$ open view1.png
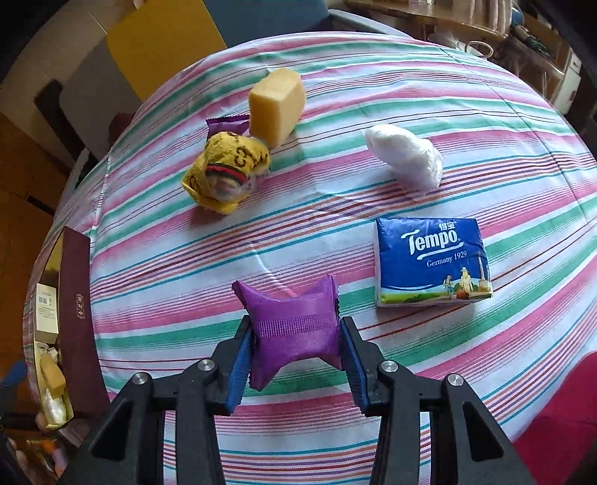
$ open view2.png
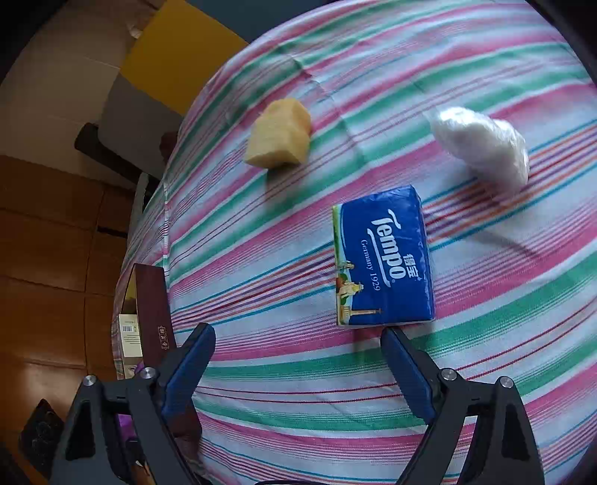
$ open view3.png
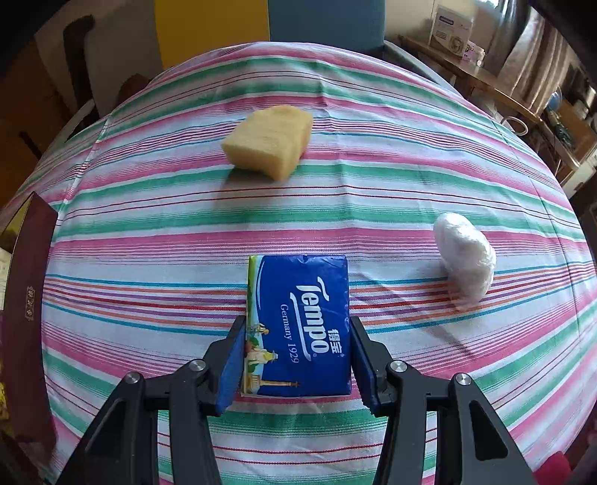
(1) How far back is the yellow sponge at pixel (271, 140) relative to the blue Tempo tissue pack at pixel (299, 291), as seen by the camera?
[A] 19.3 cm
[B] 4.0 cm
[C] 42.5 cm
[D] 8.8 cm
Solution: [B]
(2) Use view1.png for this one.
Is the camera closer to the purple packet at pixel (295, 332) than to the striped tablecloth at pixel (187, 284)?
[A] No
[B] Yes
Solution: [B]
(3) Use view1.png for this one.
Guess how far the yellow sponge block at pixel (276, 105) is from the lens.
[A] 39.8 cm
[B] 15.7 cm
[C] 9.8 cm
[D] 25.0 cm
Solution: [B]
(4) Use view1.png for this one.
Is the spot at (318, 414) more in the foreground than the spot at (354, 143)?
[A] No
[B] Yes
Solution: [B]
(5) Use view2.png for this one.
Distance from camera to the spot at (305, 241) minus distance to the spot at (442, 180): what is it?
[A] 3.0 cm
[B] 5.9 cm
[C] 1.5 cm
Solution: [B]
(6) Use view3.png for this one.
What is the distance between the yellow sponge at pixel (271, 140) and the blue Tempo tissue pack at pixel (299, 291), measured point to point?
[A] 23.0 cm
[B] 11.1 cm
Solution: [B]
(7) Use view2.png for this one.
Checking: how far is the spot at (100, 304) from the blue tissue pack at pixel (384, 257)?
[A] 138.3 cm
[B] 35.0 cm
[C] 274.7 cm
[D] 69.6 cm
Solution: [A]
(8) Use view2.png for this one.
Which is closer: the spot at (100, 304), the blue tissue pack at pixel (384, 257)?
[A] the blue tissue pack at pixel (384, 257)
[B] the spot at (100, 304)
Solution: [A]
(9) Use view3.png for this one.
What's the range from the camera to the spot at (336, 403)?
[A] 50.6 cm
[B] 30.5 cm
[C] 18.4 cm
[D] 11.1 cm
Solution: [D]
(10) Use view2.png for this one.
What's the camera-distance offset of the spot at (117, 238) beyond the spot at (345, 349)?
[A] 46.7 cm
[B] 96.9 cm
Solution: [B]
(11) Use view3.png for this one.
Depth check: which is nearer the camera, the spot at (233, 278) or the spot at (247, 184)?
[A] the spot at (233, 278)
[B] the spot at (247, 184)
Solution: [A]
